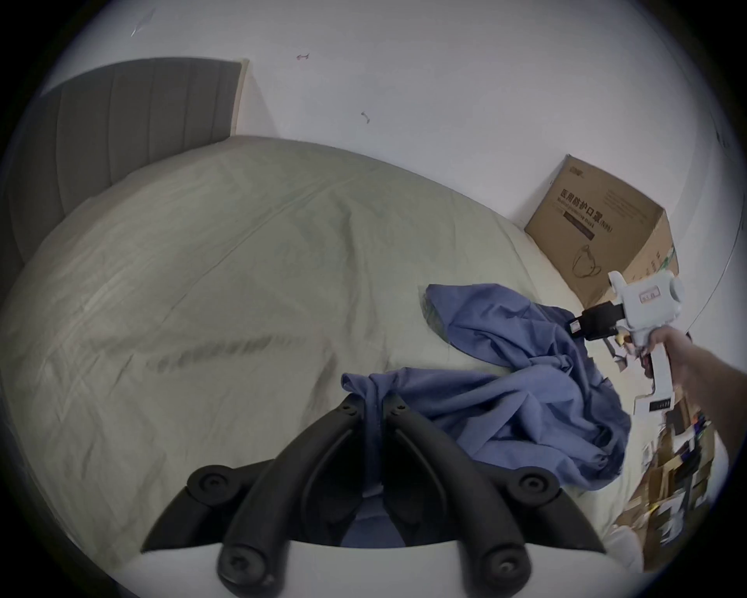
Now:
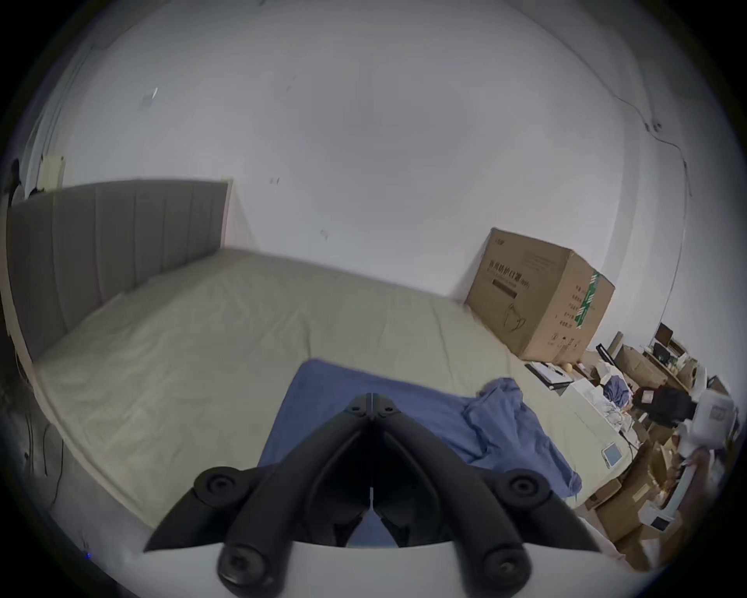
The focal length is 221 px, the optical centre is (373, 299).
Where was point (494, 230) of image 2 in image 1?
[569, 157]
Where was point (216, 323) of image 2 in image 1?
[194, 206]
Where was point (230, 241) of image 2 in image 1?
[243, 128]
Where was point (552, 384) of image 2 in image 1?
[616, 356]
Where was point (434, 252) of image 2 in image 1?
[501, 162]
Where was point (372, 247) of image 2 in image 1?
[426, 140]
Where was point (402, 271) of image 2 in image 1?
[459, 177]
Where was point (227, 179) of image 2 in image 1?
[242, 60]
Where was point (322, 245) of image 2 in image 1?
[361, 131]
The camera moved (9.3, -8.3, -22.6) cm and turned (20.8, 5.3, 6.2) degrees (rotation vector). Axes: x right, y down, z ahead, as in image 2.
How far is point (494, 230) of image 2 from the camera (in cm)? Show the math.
In image 1: (569, 157)
Lens distortion: too large to triangulate
Depth by eye ≈ 117.0 cm
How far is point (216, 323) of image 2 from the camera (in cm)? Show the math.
In image 1: (194, 206)
Lens distortion: too large to triangulate
Depth by eye ≈ 48.3 cm
